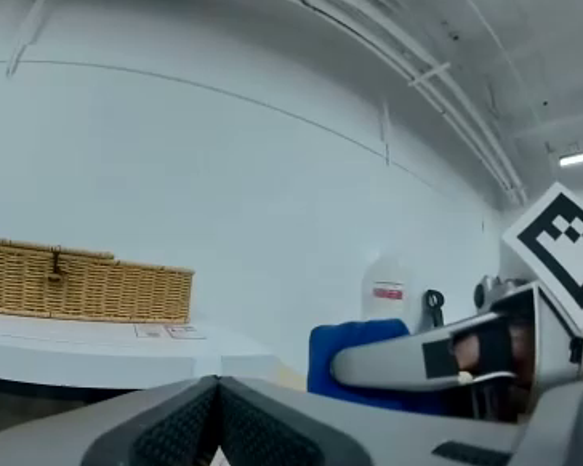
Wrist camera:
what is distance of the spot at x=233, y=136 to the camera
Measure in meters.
1.33
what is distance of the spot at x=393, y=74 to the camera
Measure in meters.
2.50
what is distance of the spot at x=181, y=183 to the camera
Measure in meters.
1.11
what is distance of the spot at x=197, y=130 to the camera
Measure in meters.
1.22
